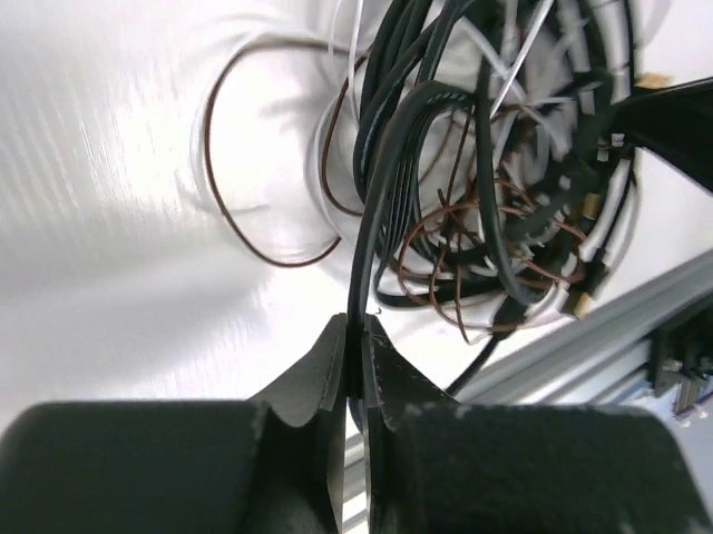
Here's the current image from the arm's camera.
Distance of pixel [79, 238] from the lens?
5.8 inches

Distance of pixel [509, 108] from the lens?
9.1 inches

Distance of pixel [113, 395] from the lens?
6.4 inches

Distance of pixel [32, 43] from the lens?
5.1 inches

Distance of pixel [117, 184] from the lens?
5.8 inches

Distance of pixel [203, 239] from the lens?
6.6 inches

